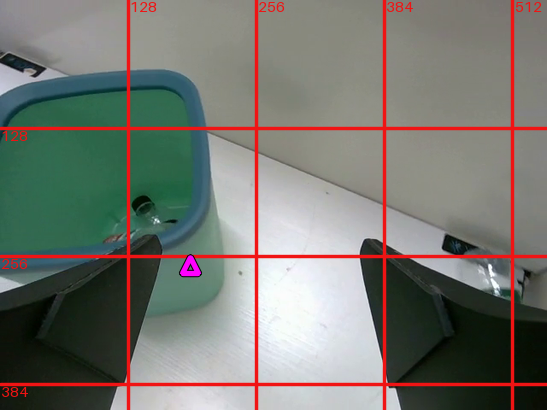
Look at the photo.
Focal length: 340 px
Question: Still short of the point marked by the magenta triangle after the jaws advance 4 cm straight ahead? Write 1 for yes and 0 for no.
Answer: 1

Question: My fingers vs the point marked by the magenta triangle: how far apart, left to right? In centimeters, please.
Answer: Around 7.9 cm left.

